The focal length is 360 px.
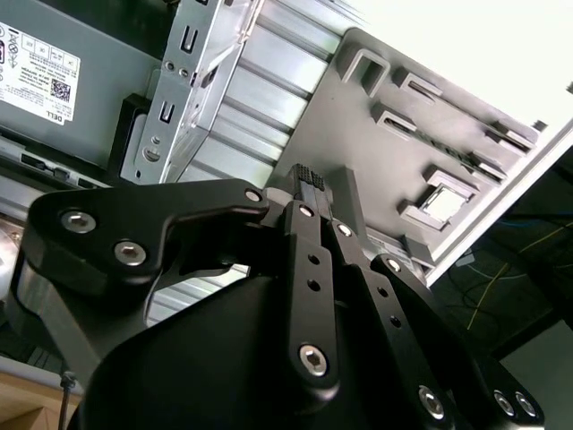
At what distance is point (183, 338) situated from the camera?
64 millimetres

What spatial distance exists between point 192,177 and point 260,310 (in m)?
0.338

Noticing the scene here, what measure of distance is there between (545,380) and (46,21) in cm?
212.5

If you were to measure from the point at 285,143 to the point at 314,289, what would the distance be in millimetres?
297

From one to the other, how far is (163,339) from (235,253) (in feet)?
0.173

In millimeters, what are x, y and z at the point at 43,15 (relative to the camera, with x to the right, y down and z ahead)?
(-119, -97, 173)

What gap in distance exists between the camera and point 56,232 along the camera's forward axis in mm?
67

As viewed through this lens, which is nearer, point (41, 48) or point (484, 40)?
point (41, 48)

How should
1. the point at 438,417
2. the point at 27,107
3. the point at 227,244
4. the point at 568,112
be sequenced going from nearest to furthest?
1. the point at 438,417
2. the point at 227,244
3. the point at 27,107
4. the point at 568,112

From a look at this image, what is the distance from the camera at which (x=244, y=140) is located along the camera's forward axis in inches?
14.53

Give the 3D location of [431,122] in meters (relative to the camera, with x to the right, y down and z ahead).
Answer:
(0.142, -0.088, 0.343)

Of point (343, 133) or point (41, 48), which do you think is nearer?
point (41, 48)

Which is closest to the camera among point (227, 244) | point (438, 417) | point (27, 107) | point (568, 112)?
point (438, 417)

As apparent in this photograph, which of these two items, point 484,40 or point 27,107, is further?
point 484,40

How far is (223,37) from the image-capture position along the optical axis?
0.648ft

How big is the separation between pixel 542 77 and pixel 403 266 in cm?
31.4

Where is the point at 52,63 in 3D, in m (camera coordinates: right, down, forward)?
(-0.123, -0.079, 0.185)

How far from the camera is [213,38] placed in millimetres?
171

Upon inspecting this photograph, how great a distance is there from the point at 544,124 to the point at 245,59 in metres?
0.297

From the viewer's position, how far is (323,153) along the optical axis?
367 mm

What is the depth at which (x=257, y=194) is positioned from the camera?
11.9 cm

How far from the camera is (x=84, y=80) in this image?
189 millimetres

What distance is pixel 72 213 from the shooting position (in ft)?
0.240
